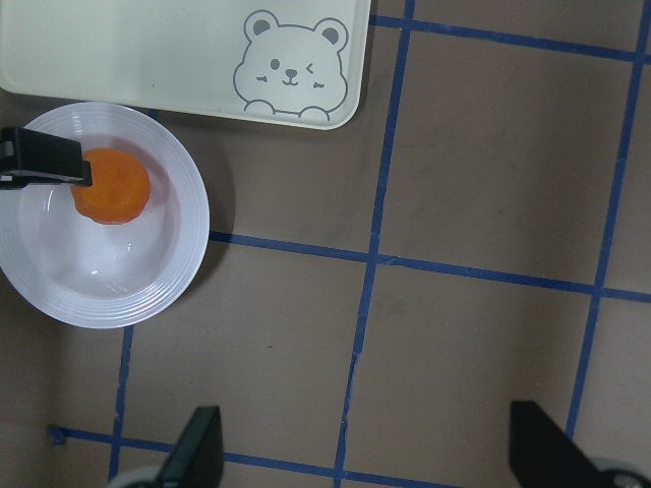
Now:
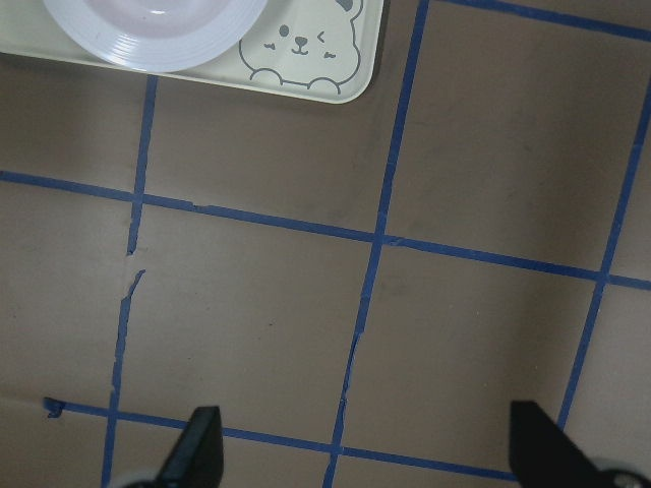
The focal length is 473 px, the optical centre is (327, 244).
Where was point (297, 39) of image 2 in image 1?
[287, 71]
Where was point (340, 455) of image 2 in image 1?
[343, 480]
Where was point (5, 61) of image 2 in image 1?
[17, 102]
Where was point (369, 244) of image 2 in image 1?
[364, 264]
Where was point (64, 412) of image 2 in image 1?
[69, 439]
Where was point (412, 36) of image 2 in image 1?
[396, 64]
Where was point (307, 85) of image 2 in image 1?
[298, 114]
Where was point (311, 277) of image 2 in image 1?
[308, 298]
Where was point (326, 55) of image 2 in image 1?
[314, 85]
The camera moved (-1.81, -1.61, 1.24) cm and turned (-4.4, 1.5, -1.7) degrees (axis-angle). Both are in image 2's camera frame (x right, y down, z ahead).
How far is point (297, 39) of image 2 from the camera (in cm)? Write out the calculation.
Match in image 1: (287, 71)
Lens distortion: small
Corrected for the turn = (287, 71) rotated by (4.4, -1.5, 1.7) degrees = (279, 27)
Shift in x = 279 - 297 = -18 px
Pixels from centre = 279 - 327 = -48 px
Depth = (focal length * move right - pixels from centre * move ahead) / shift = (473 * (-1.81) - (-48) * 1.24) / (-18) = (-856.13 - (-59.52)) / (-18) = -796.61 / (-18) = 44.3 cm
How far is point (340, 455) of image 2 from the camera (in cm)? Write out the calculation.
Match in image 1: (343, 480)
Lens distortion: small
Corrected for the turn = (343, 480) rotated by (4.4, -1.5, 1.7) degrees = (324, 436)
Shift in y = 436 - 455 = -19 px
Pixels from centre = 436 - 244 = 192 px
Depth = (focal length * move down - pixels from centre * move ahead) / shift = (473 * (-1.61) - 192 * 1.24) / (-19) = (-761.53 - 238.08) / (-19) = -999.61 / (-19) = 52.6 cm
